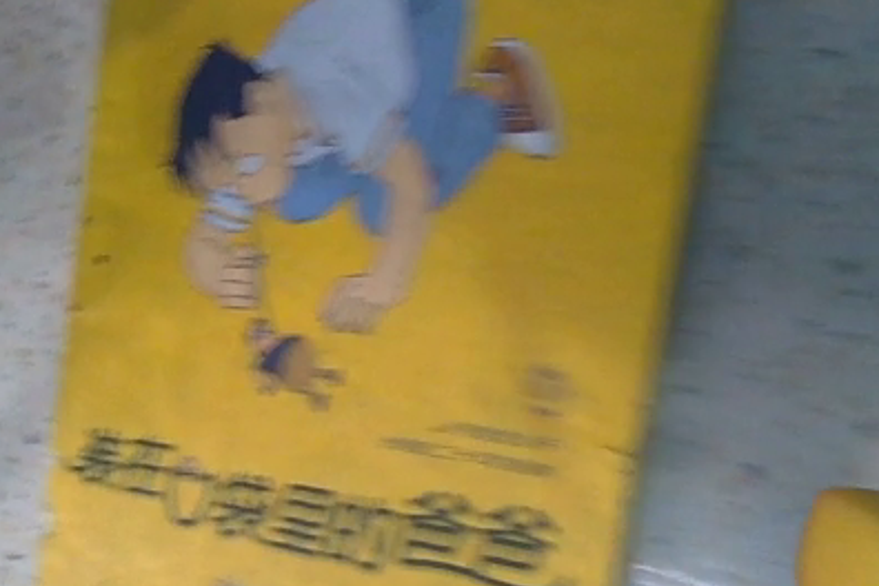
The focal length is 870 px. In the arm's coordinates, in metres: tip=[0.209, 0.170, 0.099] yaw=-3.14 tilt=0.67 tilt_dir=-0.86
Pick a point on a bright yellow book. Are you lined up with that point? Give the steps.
Bright yellow book: pixel (411, 45)
Where the gripper would land if lowered straight down: (554, 414)
Offset right in the picture ≈ -0.027 m
Offset up in the picture ≈ 0.071 m
Picture right, in the arm's axes = (cos(yaw), sin(yaw)) = (cos(-3.14), sin(-3.14)) = (-1.000, -0.002)
Picture up, in the arm's axes = (-sin(yaw), cos(yaw)) = (0.002, -1.000)
Move = offset right * picture right + offset up * picture up = -0.027 * (-1.000, -0.002) + 0.071 * (0.002, -1.000) = (0.027, -0.071) m
New position = tip + move = (0.209, 0.170) + (0.027, -0.071) = (0.236, 0.099) m
Distance to move = sqrt(0.027^2 + (-0.071)^2) = 0.076 m
Lined up (within 0.02 m)? 0.076 >= 0.02, so no
